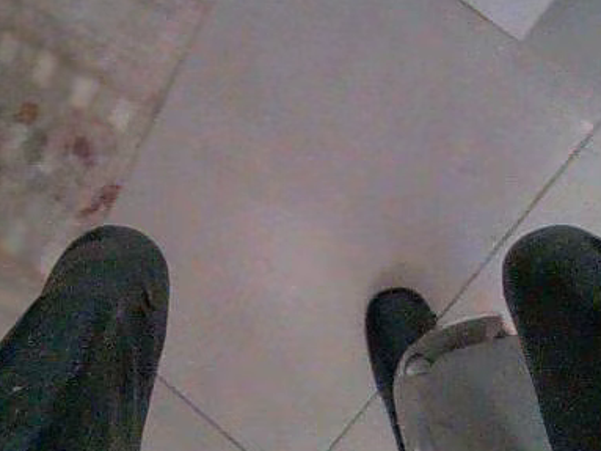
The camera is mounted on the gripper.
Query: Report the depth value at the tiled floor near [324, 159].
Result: It's about 61.9 cm away.
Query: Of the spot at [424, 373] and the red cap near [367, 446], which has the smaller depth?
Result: I can't see the red cap here.
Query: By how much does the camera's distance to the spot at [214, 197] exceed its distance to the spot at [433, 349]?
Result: Approximately 34.7 cm.
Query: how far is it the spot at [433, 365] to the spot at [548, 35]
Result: Somewhere around 42.3 cm.
